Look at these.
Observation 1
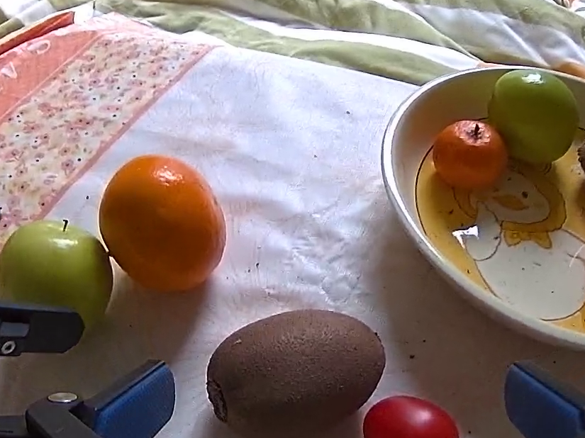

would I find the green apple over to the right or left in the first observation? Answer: Right.
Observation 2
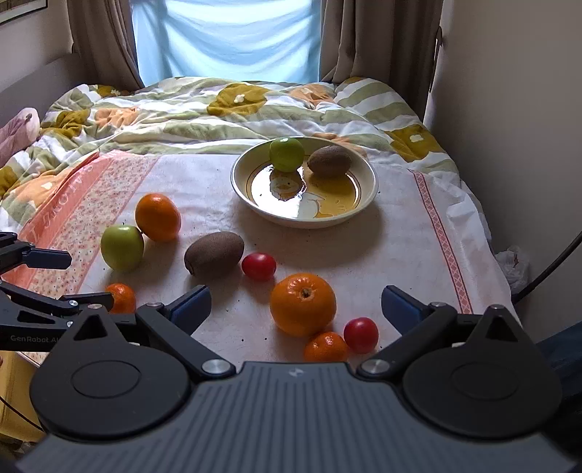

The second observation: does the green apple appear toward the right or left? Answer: Left.
